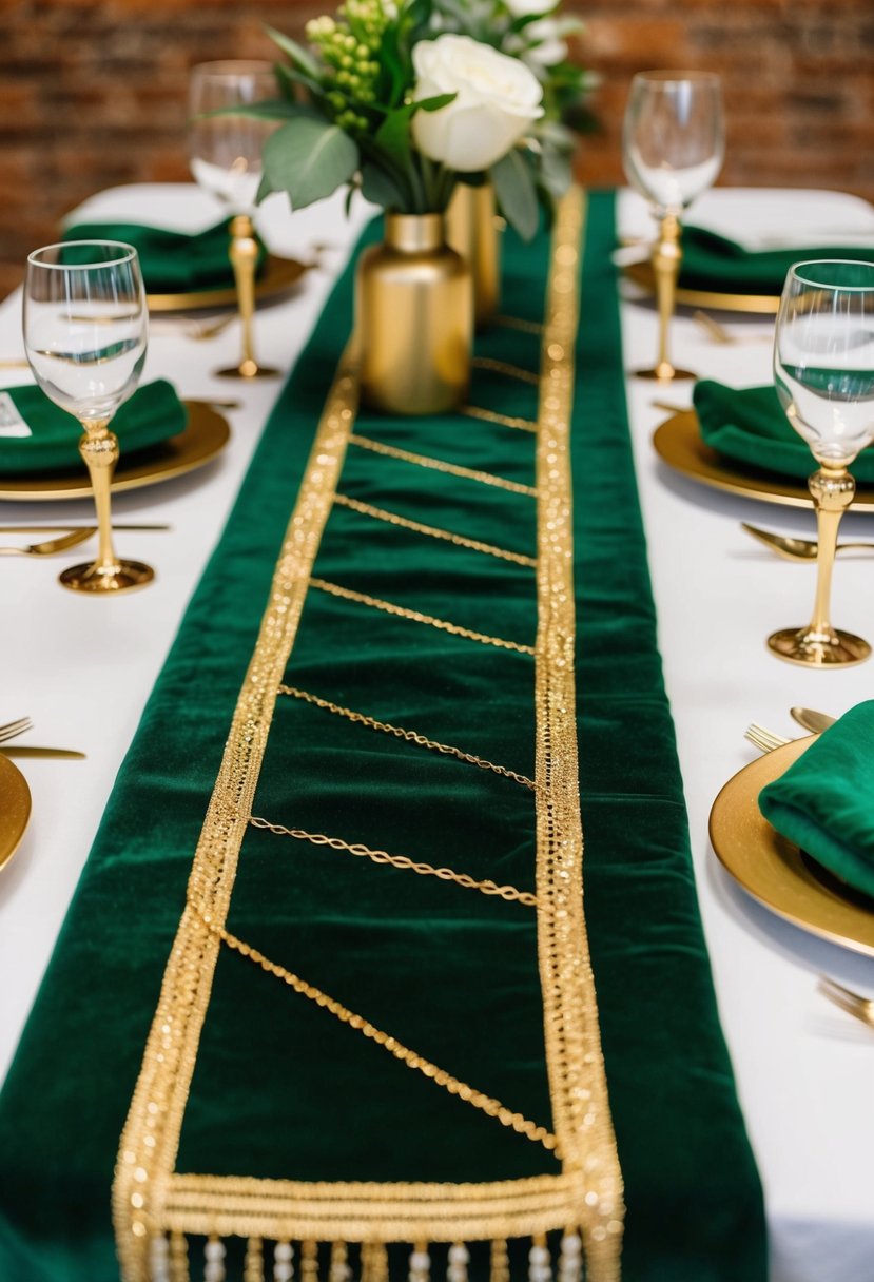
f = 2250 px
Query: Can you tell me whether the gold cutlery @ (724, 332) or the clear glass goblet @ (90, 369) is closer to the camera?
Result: the clear glass goblet
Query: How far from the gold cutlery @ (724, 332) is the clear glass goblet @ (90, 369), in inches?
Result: approx. 27.7 in
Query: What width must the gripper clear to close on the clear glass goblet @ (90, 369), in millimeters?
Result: approx. 69 mm
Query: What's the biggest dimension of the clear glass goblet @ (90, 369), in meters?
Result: approx. 0.223 m
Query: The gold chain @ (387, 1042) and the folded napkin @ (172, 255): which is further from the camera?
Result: the folded napkin
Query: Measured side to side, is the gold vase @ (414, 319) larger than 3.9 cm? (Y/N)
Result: Y
